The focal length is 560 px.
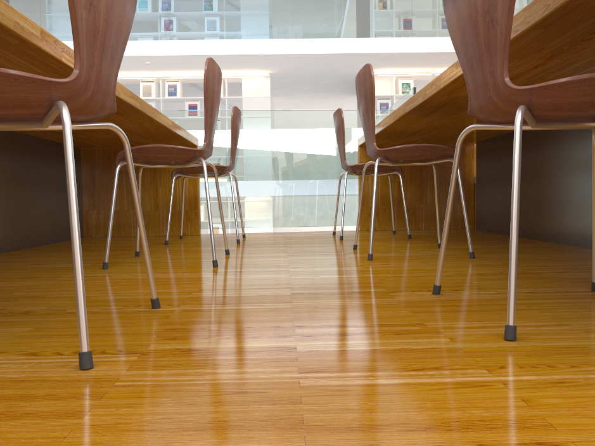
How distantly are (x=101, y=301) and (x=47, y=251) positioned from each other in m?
1.50

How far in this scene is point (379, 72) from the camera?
951 cm

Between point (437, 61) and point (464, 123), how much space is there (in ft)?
22.1

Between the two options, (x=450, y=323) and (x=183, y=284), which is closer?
(x=450, y=323)

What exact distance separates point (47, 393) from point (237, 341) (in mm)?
298

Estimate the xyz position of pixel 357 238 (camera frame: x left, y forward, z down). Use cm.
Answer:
(-25, 236, 7)

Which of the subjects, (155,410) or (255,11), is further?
(255,11)

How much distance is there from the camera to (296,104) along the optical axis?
12.7 meters

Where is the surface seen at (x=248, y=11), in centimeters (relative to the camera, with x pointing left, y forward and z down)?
(73, 830, -312)

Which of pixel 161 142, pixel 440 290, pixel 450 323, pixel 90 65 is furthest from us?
pixel 161 142

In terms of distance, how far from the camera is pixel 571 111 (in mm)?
953

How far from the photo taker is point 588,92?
879 mm

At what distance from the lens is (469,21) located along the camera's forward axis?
104 centimetres

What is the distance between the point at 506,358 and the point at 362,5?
8343 millimetres

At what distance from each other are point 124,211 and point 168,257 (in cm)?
147

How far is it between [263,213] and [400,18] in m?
5.80

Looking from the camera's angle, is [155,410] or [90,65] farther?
[90,65]

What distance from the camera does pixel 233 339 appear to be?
0.88 m

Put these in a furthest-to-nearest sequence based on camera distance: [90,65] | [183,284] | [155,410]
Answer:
[183,284] > [90,65] > [155,410]

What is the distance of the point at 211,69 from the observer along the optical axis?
6.13 ft

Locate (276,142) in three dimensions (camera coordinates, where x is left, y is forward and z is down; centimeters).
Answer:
(14, 369, -53)

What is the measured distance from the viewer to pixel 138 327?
98cm

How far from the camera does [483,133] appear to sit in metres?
3.06
